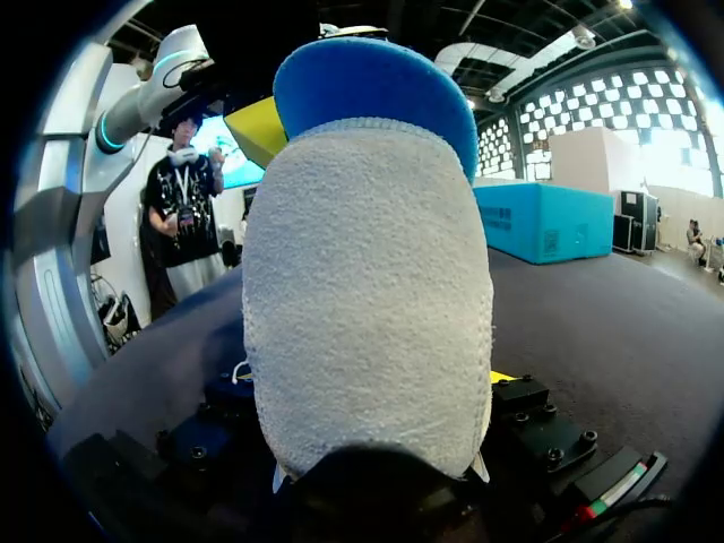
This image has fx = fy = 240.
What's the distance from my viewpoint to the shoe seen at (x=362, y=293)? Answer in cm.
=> About 4.4 cm
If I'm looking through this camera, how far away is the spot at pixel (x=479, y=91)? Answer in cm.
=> About 414.1 cm
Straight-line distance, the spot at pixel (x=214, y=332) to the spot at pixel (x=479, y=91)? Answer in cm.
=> About 668.6 cm
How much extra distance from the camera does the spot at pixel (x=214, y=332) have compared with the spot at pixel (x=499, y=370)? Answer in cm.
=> About 8.1 cm
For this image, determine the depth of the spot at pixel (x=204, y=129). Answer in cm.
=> About 120.4 cm
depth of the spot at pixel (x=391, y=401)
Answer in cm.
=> About 4.1 cm
